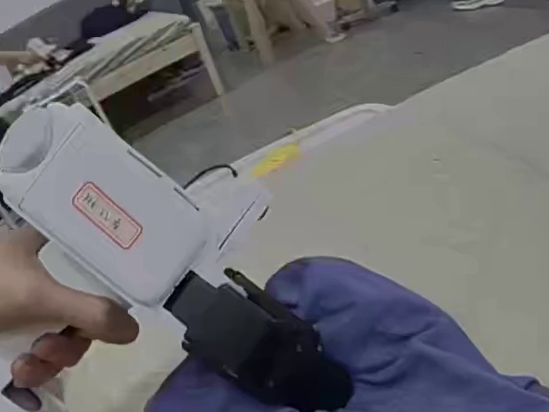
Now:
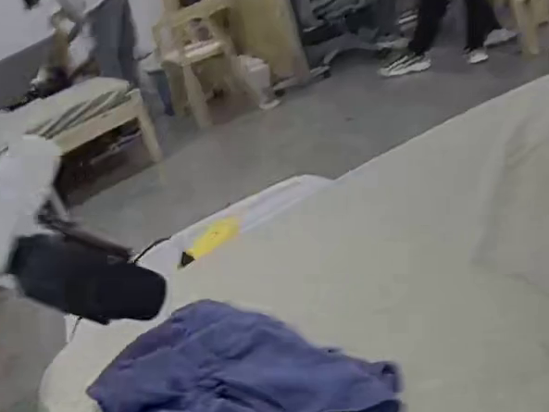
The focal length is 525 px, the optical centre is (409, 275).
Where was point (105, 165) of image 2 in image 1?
[165, 100]
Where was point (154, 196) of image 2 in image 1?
[216, 129]
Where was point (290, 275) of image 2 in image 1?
[352, 203]
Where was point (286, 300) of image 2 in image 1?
[346, 232]
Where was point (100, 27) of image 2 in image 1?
out of view
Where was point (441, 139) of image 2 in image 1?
[525, 60]
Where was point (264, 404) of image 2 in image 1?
hidden
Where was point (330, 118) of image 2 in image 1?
[398, 53]
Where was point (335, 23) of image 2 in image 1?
out of view
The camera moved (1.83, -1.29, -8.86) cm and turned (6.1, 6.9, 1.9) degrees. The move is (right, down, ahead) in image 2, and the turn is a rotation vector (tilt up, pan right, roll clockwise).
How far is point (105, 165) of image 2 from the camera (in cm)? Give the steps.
Same point in image 1: (165, 100)
Lens distortion: too large to triangulate
Depth by eye ~ 277.3 cm
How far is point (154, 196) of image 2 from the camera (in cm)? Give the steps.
Same point in image 1: (216, 129)
Lens distortion: too large to triangulate
Depth by eye ~ 222.0 cm
